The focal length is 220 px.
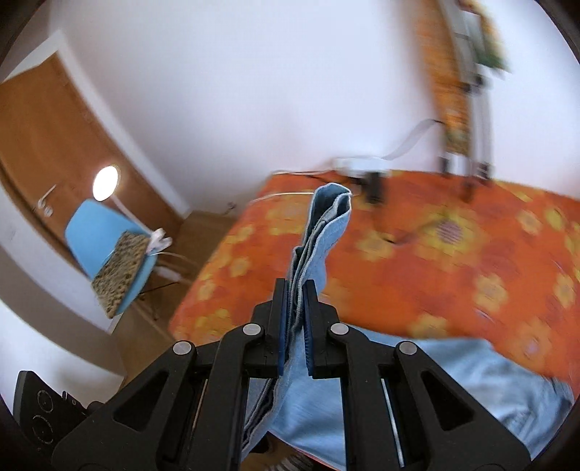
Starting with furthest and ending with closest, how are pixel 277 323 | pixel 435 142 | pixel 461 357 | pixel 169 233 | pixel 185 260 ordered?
pixel 169 233 > pixel 185 260 > pixel 435 142 > pixel 461 357 > pixel 277 323

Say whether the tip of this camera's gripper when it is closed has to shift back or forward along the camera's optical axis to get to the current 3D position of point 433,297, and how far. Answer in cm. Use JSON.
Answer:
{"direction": "forward", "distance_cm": 18.7}

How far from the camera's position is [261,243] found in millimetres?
597

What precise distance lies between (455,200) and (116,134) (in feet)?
6.372

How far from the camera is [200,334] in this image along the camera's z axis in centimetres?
48.3

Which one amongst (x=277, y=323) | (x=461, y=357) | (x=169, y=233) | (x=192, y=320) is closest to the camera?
(x=277, y=323)

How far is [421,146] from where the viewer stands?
1.427 ft

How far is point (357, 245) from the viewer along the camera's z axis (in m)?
0.458

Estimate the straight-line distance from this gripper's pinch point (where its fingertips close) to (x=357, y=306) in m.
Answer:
0.290

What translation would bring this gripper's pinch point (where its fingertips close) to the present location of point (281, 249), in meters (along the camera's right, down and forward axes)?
(-0.022, 0.004, 0.418)

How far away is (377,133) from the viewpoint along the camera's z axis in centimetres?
47.2

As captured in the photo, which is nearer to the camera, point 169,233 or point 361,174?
point 361,174

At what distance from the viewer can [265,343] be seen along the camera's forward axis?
0.250ft

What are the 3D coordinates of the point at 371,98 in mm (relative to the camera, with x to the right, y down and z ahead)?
(177, -294, 404)

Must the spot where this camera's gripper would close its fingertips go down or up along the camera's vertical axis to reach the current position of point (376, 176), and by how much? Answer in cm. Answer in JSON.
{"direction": "up", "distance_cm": 16.8}

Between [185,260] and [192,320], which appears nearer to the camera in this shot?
[192,320]

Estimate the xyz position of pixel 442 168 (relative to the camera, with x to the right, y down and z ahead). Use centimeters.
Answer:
(37.6, -16.0, 44.6)

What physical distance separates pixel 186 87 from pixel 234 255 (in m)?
0.601

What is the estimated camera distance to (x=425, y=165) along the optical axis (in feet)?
1.547

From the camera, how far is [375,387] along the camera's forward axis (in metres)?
0.051

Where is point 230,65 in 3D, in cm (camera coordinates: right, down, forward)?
(-16.2, -45.1, 46.3)

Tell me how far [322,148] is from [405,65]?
0.336m

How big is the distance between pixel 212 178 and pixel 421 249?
99.8 centimetres

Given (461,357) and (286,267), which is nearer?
(461,357)

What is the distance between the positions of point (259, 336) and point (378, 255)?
391 millimetres

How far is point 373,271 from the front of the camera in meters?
0.405

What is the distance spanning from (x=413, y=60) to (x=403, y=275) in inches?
16.38
